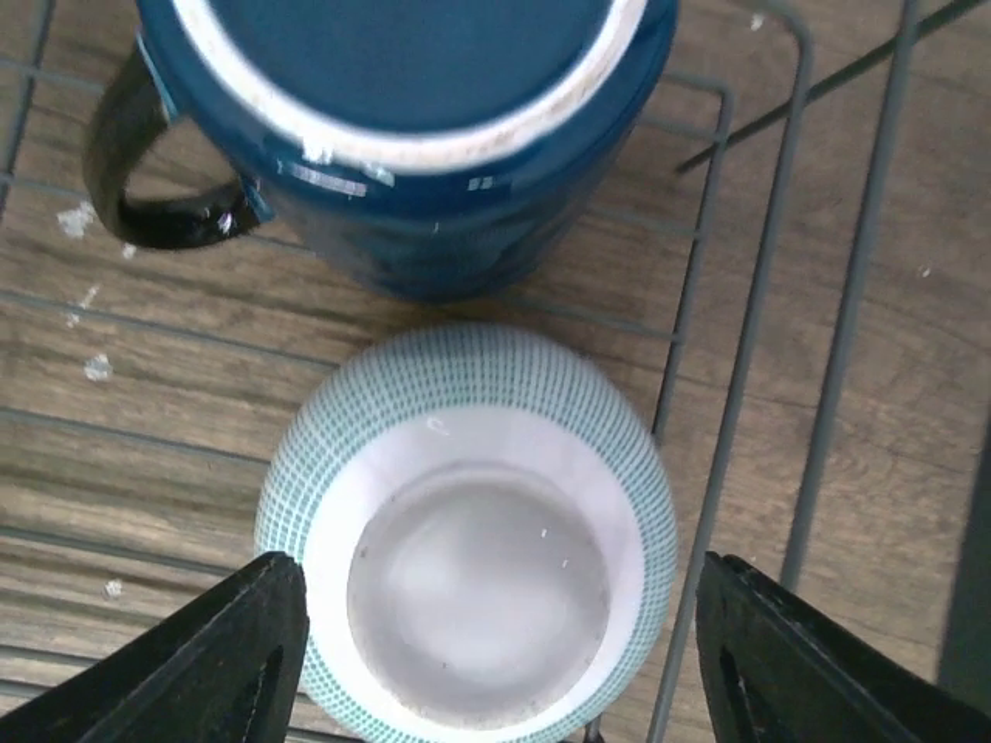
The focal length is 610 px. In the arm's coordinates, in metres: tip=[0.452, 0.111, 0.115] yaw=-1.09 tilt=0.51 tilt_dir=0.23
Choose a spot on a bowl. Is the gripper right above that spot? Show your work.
Bowl: at (473, 534)
Spot straight below the gripper: (492, 566)
Error right in the picture ≈ -0.003 m
Error up in the picture ≈ 0.005 m
Picture right, in the arm's axes = (cos(yaw), sin(yaw)) = (cos(-1.09), sin(-1.09)) = (0.462, -0.887)
Picture up, in the arm's axes = (-sin(yaw), cos(yaw)) = (0.887, 0.462)
Move = error right × picture right + error up × picture up = -0.003 × (0.462, -0.887) + 0.005 × (0.887, 0.462) = (0.003, 0.005) m
Target = tip + move = (0.452, 0.111) + (0.003, 0.005) = (0.455, 0.116) m
Distance to move = √(0.003² + 0.005²) = 0.006 m
Lined up (within 0.02 m)? 0.006 < 0.02, so yes
